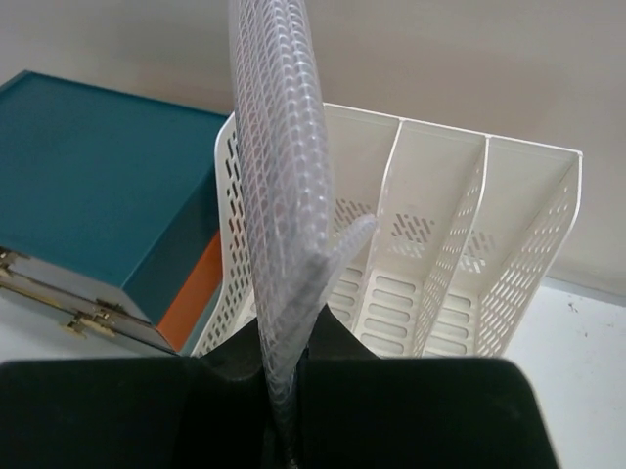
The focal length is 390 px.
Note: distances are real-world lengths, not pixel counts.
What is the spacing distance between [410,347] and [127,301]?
34.8cm

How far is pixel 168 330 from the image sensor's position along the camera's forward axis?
0.389 m

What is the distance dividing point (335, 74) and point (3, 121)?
386 mm

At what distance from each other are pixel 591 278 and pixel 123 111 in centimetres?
67.1

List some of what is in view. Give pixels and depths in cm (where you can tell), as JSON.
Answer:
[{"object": "mesh folder", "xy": [279, 166]}, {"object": "file rack", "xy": [435, 225], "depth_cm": 46.4}]

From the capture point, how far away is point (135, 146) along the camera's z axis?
16.16 inches

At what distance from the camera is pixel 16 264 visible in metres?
0.372

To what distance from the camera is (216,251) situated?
0.438 metres

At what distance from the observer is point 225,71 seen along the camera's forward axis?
1.638 ft

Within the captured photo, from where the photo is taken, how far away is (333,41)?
0.419 meters

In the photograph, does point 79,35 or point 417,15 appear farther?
point 79,35

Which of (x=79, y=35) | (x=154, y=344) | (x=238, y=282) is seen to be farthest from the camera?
(x=79, y=35)

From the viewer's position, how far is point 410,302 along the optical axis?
547 mm

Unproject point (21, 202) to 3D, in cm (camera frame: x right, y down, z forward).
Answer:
(-28.1, -3.3, 36.5)

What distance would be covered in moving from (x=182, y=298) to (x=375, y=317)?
0.261m

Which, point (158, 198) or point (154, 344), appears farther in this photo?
point (154, 344)

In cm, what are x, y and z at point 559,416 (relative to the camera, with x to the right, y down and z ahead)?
(29.5, 21.6, 46.0)

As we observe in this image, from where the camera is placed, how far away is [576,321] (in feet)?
1.746
